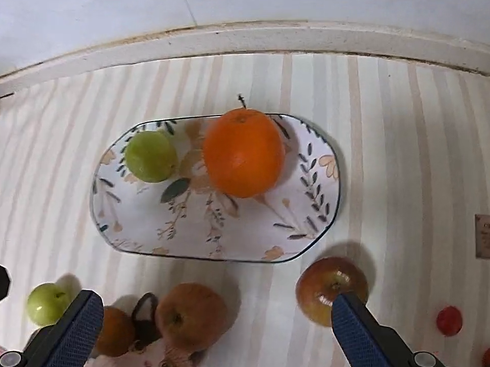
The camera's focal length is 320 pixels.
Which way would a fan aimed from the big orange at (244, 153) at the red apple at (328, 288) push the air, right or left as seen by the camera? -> right
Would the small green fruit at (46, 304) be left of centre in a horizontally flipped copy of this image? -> no
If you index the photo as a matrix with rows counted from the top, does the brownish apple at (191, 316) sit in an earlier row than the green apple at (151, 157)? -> no
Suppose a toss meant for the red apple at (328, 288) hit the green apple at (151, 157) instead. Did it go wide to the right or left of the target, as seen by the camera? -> left
